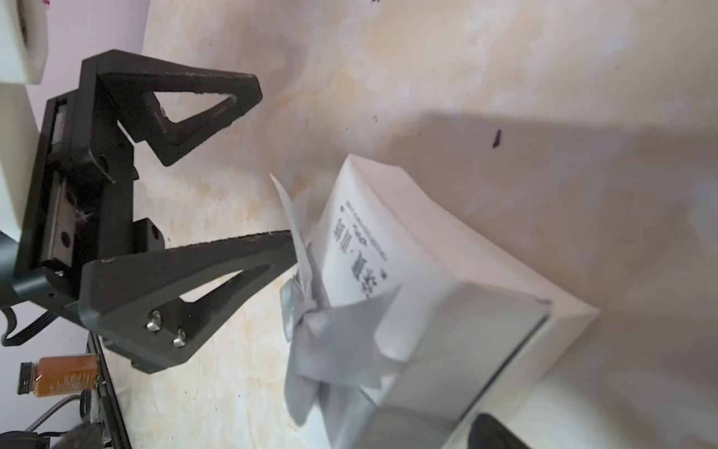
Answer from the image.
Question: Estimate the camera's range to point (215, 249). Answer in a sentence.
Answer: The distance from the camera to point (215, 249) is 13.3 cm.

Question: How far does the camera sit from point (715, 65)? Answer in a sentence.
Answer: The camera is separated from point (715, 65) by 11.0 cm.

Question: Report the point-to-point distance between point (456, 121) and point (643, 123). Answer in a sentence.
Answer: The estimated distance from point (643, 123) to point (456, 121) is 5.5 cm.

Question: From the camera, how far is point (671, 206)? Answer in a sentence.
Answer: The photo places point (671, 206) at a depth of 11.2 cm.

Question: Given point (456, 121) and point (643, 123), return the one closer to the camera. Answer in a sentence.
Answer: Of point (456, 121) and point (643, 123), the lower depth value goes to point (643, 123).

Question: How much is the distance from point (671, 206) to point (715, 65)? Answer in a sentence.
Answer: Point (715, 65) lies at a distance from point (671, 206) of about 3.3 cm.

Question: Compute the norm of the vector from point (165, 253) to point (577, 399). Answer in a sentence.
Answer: A straight line from point (165, 253) to point (577, 399) would be 13.5 cm long.

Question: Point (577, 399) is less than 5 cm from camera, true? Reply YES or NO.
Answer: NO

